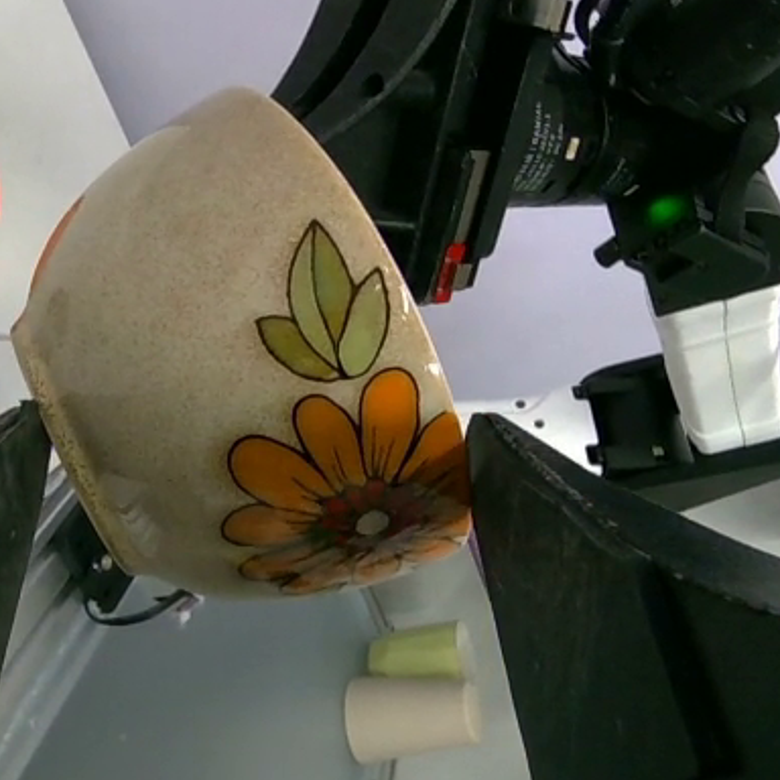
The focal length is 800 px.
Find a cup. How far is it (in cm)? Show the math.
Position in the image: (397, 716)
Endpoints: (346, 720), (480, 720)
Size in the image = 480 − 346 = 134 px
Real size ≈ 13.9 cm
Distance = focal length × real size / size in the image = 800 × 13.9 / 134 = 83.0 cm
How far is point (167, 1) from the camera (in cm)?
72.5
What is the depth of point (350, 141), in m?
0.224
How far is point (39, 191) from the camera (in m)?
0.599
